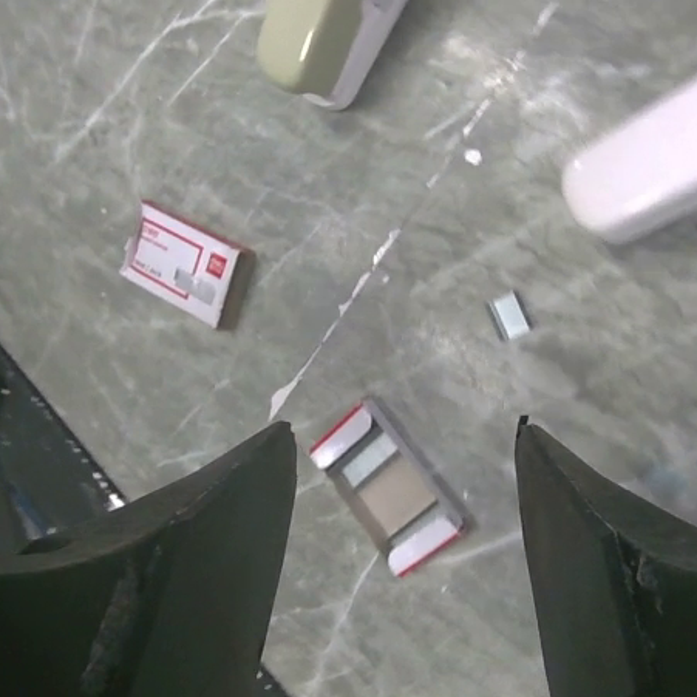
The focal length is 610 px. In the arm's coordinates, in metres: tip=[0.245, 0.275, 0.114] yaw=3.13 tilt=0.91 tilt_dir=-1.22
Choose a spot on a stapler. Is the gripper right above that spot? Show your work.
Stapler: pixel (319, 45)
Where the gripper would land: (521, 397)
Gap right in the picture ~ -0.065 m
Gap up in the picture ~ 0.132 m
Picture right, in the arm's axes = (cos(yaw), sin(yaw)) = (cos(3.13), sin(3.13)) = (-1.000, 0.012)
Picture up, in the arm's axes = (-sin(yaw), cos(yaw)) = (-0.012, -1.000)
Move = gap right * picture right + gap up * picture up = -0.065 * (-1.000, 0.012) + 0.132 * (-0.012, -1.000) = (0.063, -0.133) m
New position = tip + move = (0.245, 0.275) + (0.063, -0.133) = (0.308, 0.142) m
Length of the move = sqrt(0.063**2 + (-0.133)**2) = 0.147 m
Lined up (within 0.02 m)? 0.147 >= 0.02, so no
